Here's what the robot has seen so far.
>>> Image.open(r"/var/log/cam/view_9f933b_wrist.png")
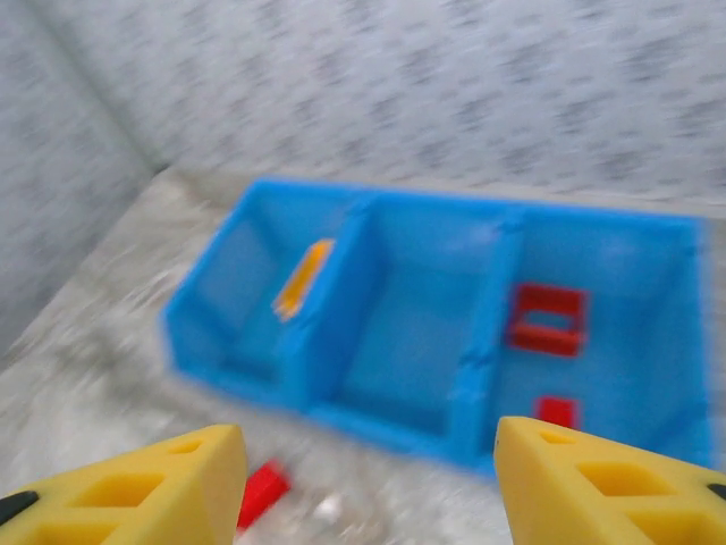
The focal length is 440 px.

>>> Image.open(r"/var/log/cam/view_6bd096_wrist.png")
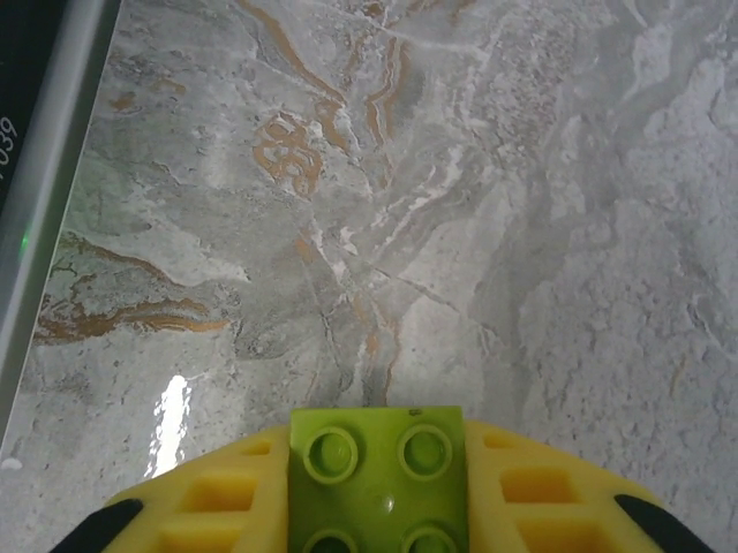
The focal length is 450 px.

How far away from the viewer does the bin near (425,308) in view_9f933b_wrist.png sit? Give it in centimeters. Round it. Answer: 50
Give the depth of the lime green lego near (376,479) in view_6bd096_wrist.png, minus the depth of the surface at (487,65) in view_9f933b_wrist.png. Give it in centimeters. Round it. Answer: -41
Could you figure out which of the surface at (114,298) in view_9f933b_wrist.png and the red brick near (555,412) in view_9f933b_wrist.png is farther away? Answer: surface at (114,298) in view_9f933b_wrist.png
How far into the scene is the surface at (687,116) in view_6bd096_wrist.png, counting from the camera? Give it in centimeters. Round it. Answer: 13
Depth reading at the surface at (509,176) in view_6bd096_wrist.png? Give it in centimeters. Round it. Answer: 12
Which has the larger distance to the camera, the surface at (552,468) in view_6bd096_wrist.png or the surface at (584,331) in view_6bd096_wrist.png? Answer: surface at (584,331) in view_6bd096_wrist.png
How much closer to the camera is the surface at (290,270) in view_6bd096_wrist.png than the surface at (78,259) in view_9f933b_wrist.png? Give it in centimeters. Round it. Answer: 64
